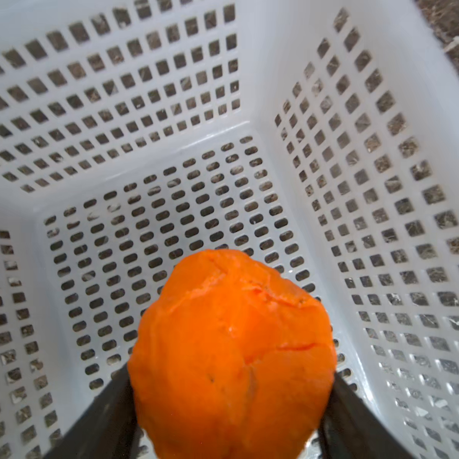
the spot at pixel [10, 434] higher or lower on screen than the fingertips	lower
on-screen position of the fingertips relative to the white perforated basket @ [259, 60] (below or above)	below
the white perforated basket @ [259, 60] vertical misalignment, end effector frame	up 0.102 m
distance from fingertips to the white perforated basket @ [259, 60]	0.152 m
